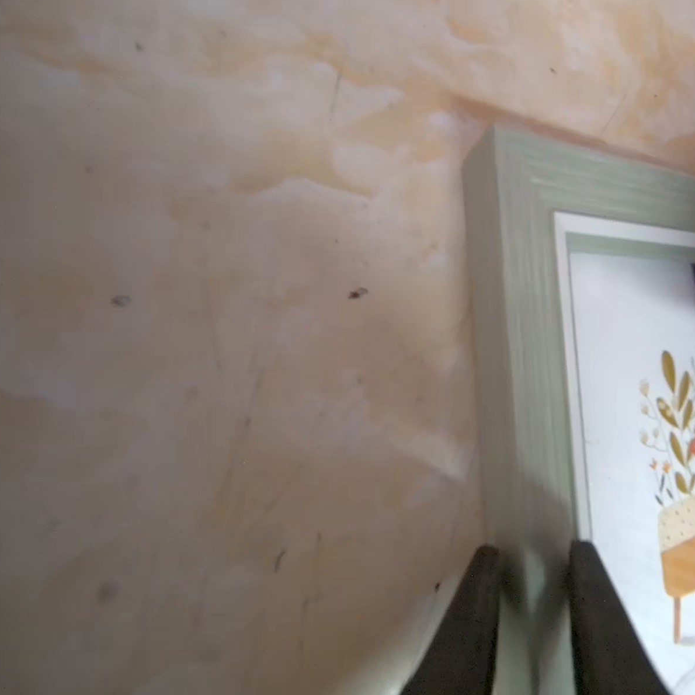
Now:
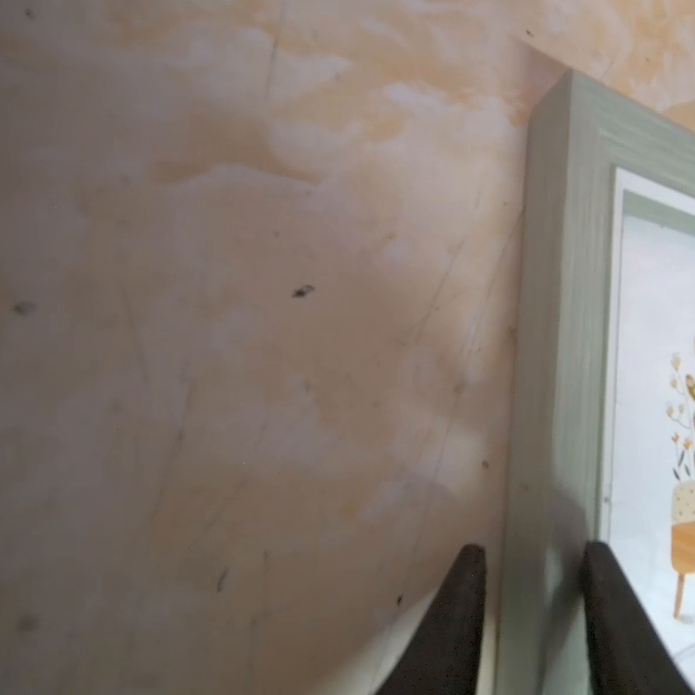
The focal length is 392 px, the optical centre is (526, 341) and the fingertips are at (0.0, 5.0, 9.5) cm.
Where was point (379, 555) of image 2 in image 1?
[419, 541]
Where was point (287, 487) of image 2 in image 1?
[339, 473]
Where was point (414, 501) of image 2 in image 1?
[452, 492]
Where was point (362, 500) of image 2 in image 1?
[406, 488]
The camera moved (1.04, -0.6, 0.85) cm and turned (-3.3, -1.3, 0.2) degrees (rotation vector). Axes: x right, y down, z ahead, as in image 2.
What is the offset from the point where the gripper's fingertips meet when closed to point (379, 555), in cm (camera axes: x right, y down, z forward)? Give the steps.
Same point in image 1: (419, 541)
Lens distortion: small
With the camera's turn undone = (419, 541) rotated by (3.3, 1.3, -0.2) degrees = (432, 513)
Disparity in x = 432 - 379 = 53 px
Pixels from centre = 432 - 526 = -94 px
Depth = (focal length * move right - pixels from centre * move ahead) / disparity = (392 * 1.04 - (-94) * 0.85) / 53 = (407.68 - (-79.9)) / 53 = 487.58 / 53 = 9.2 cm
Right of the camera: about -3.5 cm
Down from the camera: about 4.7 cm
From the fingertips = (right, down, depth) - fingertips = (-3.5, 4.7, 9.2) - (0.0, 5.0, 9.5) = (-3.5, -0.3, -0.3) cm
Would closing now pinch that exact spot? maybe
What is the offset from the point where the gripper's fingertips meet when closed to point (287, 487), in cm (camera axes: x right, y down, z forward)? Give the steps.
Same point in image 1: (339, 473)
Lens distortion: small
With the camera's turn undone = (339, 473) rotated by (3.3, 1.3, -0.2) degrees = (353, 448)
Disparity in x = 353 - 287 = 66 px
Pixels from centre = 353 - 526 = -173 px
Depth = (focal length * move right - pixels from centre * move ahead) / disparity = (392 * 1.04 - (-173) * 0.85) / 66 = (407.68 - (-147.05)) / 66 = 554.73 / 66 = 8.4 cm
Right of the camera: about -5.2 cm
Down from the camera: about 2.9 cm
From the fingertips = (right, down, depth) - fingertips = (-5.2, 2.9, 8.4) - (0.0, 5.0, 9.5) = (-5.2, -2.1, -1.1) cm
Would closing now pinch that exact spot? no
